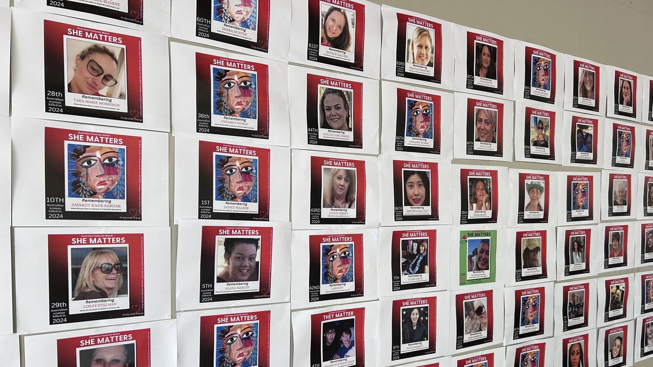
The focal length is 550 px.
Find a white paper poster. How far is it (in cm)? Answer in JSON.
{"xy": [88, 72], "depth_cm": 106.6}
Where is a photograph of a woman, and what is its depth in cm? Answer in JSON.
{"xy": [95, 69], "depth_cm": 107.3}
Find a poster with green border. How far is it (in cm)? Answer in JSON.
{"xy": [477, 257], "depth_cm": 158.0}
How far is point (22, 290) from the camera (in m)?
1.008
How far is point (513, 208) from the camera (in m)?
1.659
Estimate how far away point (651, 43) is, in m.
2.093
